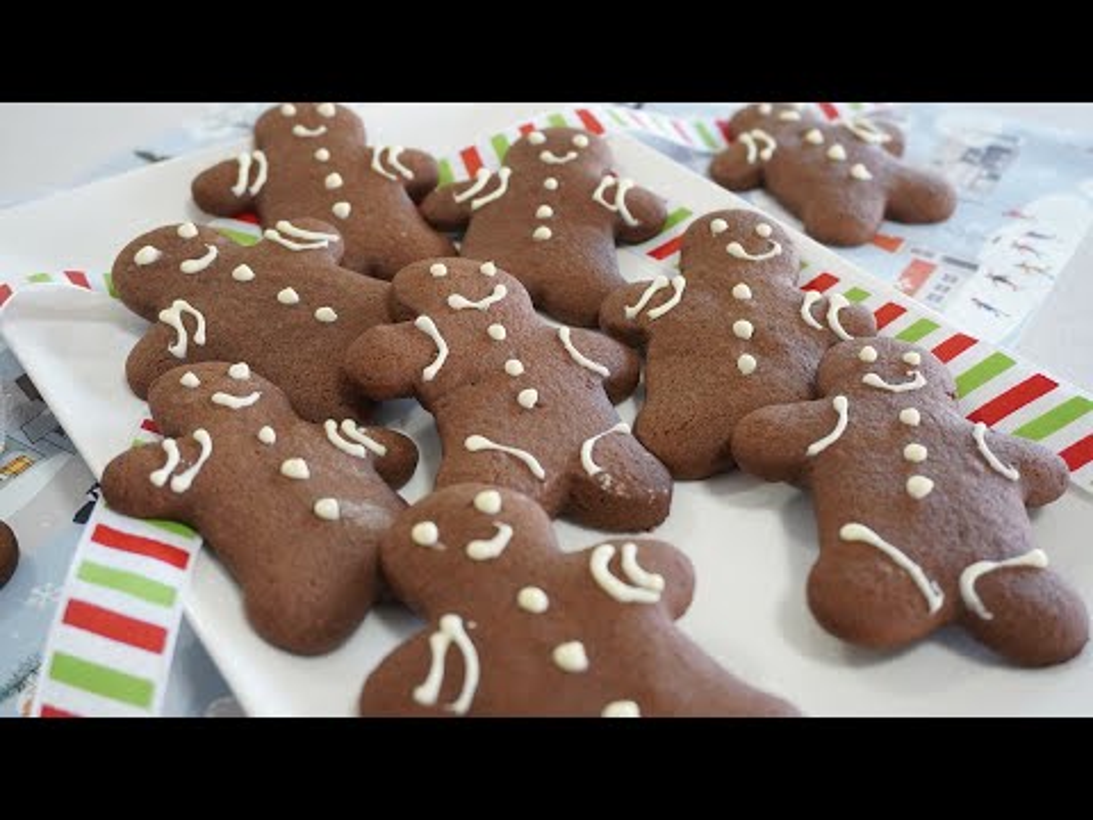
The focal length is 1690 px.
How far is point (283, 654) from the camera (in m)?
0.336
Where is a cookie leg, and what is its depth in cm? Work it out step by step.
Location: (868, 597)
Edges: (814, 568), (930, 632)
Span in pixels = √((930 − 814)² + (632 − 568)²) = 132 px
True span ≈ 2.6 cm
Depth = focal length × true span / span in pixels = 1690 × 2.6 / 132 = 33.3 cm
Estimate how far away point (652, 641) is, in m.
0.323
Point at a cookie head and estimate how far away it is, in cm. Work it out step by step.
Location: (465, 545)
Edges: (383, 566), (549, 525)
Span in pixels = √((549 − 383)² + (566 − 525)²) = 171 px
True span ≈ 3.4 cm
Depth = focal length × true span / span in pixels = 1690 × 3.4 / 171 = 33.6 cm
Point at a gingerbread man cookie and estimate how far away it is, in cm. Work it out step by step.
Location: (543, 622)
Edges: (388, 577), (793, 709)
Span in pixels = √((793 − 388)² + (709 − 577)²) = 426 px
True span ≈ 8.2 cm
Depth = focal length × true span / span in pixels = 1690 × 8.2 / 426 = 32.5 cm
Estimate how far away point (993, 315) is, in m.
0.449
